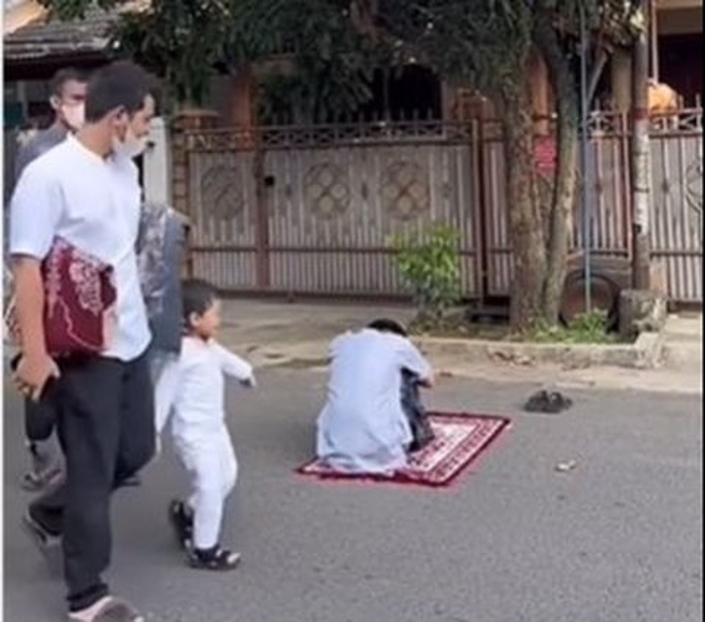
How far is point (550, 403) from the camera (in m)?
8.055
